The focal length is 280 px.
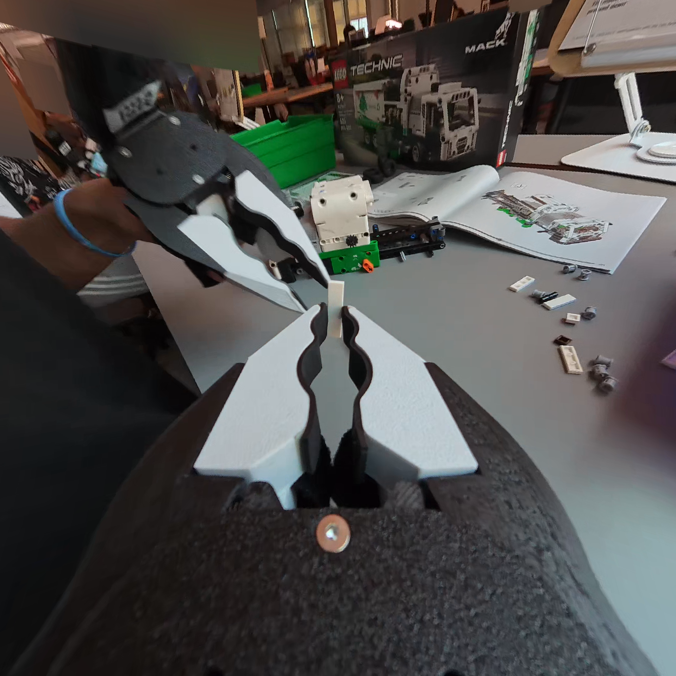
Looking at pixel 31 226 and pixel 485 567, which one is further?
pixel 31 226

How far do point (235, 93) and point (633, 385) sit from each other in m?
1.392

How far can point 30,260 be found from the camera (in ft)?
0.706

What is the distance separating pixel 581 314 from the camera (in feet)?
0.756

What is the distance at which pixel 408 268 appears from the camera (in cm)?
32.5

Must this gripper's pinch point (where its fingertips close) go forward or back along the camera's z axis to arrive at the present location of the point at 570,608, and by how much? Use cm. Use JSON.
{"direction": "back", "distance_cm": 10.8}

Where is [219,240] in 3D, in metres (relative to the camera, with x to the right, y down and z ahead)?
(-0.082, -0.067, 0.197)

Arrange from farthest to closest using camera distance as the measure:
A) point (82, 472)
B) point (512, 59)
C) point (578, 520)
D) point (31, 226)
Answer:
point (512, 59) → point (31, 226) → point (82, 472) → point (578, 520)

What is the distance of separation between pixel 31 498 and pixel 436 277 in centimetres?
33.6

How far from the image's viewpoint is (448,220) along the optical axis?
354mm

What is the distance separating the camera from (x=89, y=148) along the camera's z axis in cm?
111.3

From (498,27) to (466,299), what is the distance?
0.386 metres

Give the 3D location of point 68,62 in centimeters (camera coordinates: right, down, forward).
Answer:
(-12.3, -12.5, 12.9)

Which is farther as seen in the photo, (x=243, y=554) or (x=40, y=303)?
(x=40, y=303)

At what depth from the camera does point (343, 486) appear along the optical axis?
171mm

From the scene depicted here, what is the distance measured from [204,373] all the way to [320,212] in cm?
19.7

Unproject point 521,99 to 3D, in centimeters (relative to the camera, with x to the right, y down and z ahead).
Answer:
(27.6, -35.9, 42.7)

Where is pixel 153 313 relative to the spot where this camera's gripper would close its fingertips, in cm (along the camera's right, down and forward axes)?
(-36.6, -3.4, 41.2)

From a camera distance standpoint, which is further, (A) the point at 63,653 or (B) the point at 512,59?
(B) the point at 512,59

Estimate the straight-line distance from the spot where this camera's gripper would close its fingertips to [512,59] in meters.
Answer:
0.477

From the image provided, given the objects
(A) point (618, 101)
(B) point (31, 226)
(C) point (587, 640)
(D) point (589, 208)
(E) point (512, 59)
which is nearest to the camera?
(C) point (587, 640)

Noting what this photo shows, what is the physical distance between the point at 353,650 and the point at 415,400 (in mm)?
53

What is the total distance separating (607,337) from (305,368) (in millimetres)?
240

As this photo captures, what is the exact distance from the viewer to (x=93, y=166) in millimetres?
962

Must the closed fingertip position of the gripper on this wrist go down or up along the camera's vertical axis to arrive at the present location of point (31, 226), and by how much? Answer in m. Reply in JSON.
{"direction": "up", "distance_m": 0.080}

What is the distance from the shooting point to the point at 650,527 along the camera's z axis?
5.25 inches

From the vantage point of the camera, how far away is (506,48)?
373 mm
